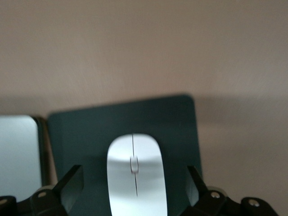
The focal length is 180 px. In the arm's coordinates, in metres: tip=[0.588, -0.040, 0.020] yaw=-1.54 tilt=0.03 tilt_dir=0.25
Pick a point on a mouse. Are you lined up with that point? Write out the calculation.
Mouse: at (135, 176)
Where the gripper would land: (135, 172)
Gap right in the picture ≈ 0.000 m
Gap up in the picture ≈ -0.004 m
Picture right, in the arm's axes = (cos(yaw), sin(yaw)) = (cos(-1.54), sin(-1.54)) = (0.031, -1.000)
Picture up, in the arm's axes = (-sin(yaw), cos(yaw)) = (1.000, 0.031)
Move = gap right × picture right + gap up × picture up = 0.000 × (0.031, -1.000) + (-0.004) × (1.000, 0.031) = (-0.004, 0.000) m
Target = tip + move = (0.588, -0.040) + (-0.004, 0.000) = (0.584, -0.040) m
Distance to move = √((-0.004)² + 0.000²) = 0.004 m
Lined up (within 0.02 m)? 0.004 < 0.02, so yes
